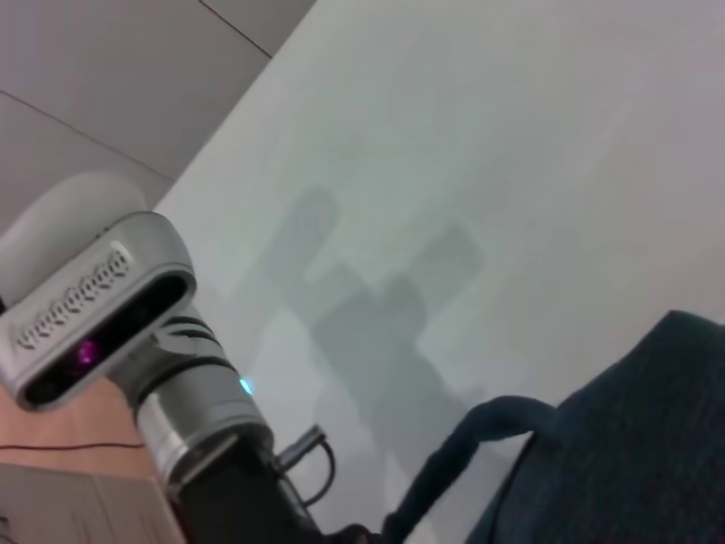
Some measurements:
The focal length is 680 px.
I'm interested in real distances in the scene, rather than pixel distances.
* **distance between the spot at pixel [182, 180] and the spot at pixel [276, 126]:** 13 cm
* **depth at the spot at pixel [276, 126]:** 66 cm
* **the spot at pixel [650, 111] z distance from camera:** 43 cm
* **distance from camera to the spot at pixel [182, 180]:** 72 cm
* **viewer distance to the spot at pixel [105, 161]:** 137 cm
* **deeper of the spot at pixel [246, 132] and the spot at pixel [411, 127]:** The spot at pixel [246, 132]
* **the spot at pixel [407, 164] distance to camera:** 54 cm
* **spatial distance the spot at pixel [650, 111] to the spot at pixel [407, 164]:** 18 cm
